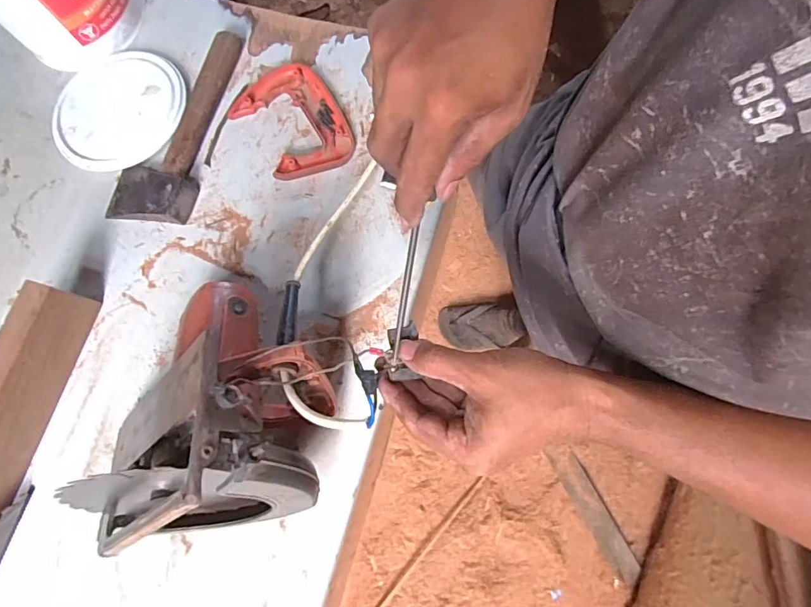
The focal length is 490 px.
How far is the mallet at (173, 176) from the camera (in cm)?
62.3
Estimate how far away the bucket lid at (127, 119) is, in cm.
64.1
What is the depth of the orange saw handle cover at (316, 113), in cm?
62.9
